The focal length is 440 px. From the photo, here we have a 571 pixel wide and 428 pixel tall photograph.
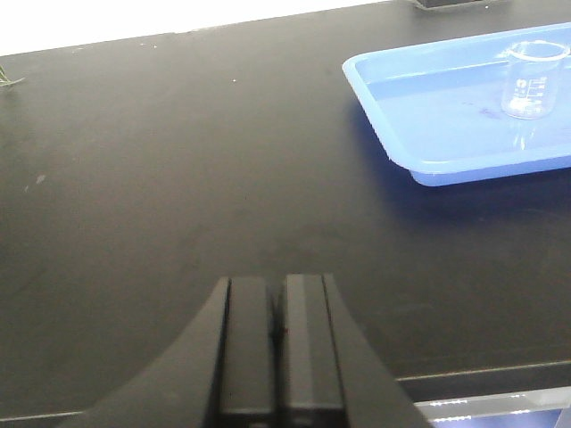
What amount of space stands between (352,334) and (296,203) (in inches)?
10.51

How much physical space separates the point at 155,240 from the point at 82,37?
654 millimetres

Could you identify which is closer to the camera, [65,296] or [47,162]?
[65,296]

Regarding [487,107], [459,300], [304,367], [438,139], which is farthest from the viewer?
[487,107]

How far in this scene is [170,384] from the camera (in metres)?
0.07

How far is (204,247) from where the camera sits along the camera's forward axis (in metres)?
0.33

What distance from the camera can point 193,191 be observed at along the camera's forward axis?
38.9cm

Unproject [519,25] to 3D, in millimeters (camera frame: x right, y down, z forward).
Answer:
(338, -237, 613)

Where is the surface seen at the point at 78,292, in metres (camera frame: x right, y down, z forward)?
(-0.137, 0.066, 0.307)

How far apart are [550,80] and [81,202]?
1.418 ft

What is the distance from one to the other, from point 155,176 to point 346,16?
1.656 ft

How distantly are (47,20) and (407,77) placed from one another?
0.67 metres

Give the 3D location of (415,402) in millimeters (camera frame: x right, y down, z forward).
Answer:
(72, 107, 231)

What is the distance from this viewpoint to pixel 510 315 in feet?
0.81

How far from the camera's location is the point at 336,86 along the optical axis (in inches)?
20.81

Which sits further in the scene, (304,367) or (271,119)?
(271,119)

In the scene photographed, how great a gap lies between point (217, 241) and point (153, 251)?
0.157 feet

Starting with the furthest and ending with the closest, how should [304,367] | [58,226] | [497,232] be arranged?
[58,226] > [497,232] > [304,367]

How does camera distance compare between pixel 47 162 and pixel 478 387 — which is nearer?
pixel 478 387

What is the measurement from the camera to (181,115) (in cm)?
52.4

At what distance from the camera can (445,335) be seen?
0.24m

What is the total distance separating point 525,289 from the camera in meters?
0.26

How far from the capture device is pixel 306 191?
1.201ft
